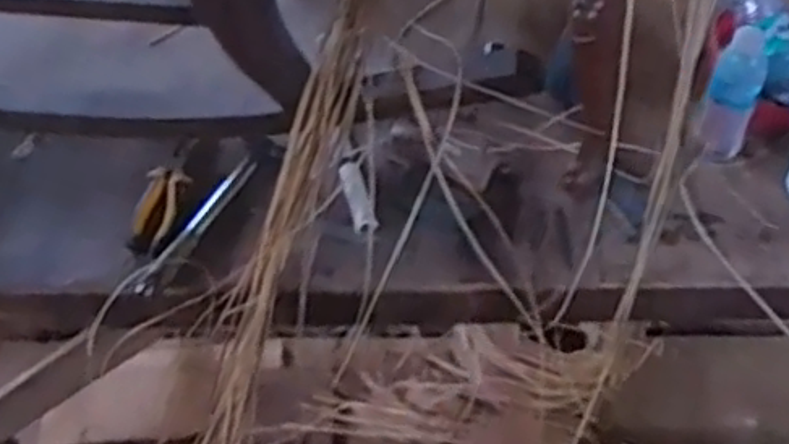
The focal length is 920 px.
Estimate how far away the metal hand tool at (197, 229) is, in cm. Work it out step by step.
Edge pixels: (254, 158), (142, 295)
True size parallel to the image plane ≈ 19.3 cm
Size in pixels = √((254 − 142)² + (295 − 158)²) = 177 px
Depth = focal length × true size ÷ size in pixels = 920 × 19.3 ÷ 177 = 100.3 cm
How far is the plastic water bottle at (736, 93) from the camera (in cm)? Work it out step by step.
Edge pixels: (755, 26), (709, 159)
True size parallel to the image plane ≈ 16.2 cm
Size in pixels = √((755 − 709)² + (159 − 26)²) = 141 px
Depth = focal length × true size ÷ size in pixels = 920 × 16.2 ÷ 141 = 105.7 cm
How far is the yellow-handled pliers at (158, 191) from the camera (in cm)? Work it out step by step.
Edge pixels: (190, 139), (140, 256)
True size parallel to the image plane ≈ 14.2 cm
Size in pixels = √((190 − 140)² + (256 − 139)²) = 127 px
Depth = focal length × true size ÷ size in pixels = 920 × 14.2 ÷ 127 = 102.9 cm
